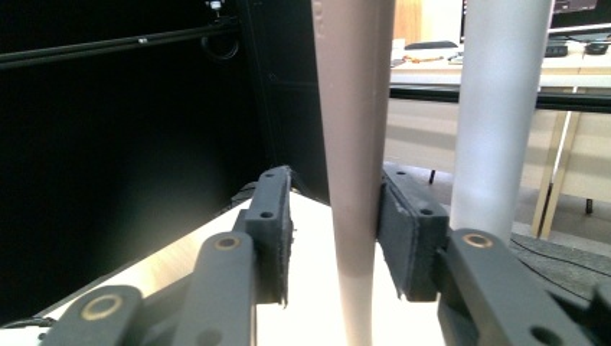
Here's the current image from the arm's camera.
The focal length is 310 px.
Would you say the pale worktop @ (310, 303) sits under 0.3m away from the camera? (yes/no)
No.
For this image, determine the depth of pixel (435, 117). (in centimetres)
146.0cm.
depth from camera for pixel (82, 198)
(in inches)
49.3in.
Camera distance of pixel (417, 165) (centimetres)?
162.7cm.
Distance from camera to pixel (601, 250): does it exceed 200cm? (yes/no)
No.
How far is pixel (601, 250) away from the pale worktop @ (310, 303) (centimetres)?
148.7cm.
